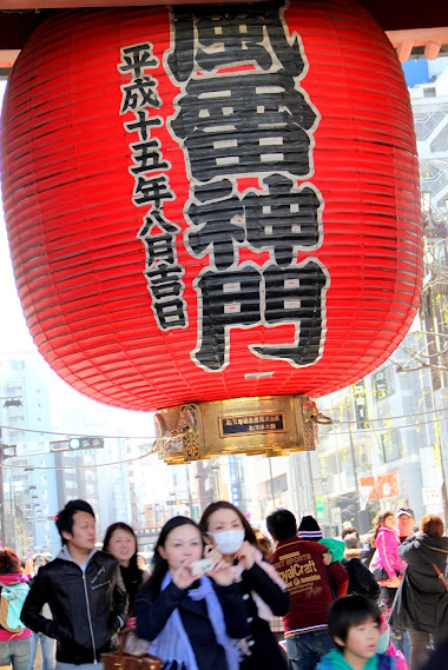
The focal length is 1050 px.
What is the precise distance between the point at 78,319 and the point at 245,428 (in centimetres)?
91

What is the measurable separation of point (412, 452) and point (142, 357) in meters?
29.6

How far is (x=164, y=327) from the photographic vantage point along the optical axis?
14.6 feet

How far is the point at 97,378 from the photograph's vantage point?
495 centimetres

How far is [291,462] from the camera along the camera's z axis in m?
45.3

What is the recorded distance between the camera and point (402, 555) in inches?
297

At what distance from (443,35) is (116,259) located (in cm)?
271

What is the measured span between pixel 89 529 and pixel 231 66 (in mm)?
2142

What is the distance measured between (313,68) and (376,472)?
32.6 meters

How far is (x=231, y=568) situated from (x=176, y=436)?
1335 millimetres

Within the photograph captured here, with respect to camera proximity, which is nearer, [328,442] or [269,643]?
[269,643]

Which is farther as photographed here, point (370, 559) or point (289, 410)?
point (370, 559)

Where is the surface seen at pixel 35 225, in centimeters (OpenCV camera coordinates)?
(-84, -49, 469)

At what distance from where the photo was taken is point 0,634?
7773 mm

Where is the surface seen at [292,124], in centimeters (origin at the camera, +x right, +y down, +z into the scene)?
(29, -89, 438)

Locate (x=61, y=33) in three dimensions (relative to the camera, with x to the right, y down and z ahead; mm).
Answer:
(-750, -1396, 4825)

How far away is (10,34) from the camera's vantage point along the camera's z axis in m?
5.81

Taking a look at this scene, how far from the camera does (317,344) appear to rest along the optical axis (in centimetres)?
459

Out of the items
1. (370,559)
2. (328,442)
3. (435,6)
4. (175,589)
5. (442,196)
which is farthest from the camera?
(328,442)

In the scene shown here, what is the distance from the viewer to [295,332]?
14.7 ft

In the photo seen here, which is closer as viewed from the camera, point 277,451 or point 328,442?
point 277,451

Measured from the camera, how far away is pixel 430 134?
101 ft

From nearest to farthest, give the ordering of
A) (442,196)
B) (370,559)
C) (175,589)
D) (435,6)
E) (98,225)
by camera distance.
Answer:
(175,589) < (98,225) < (435,6) < (370,559) < (442,196)
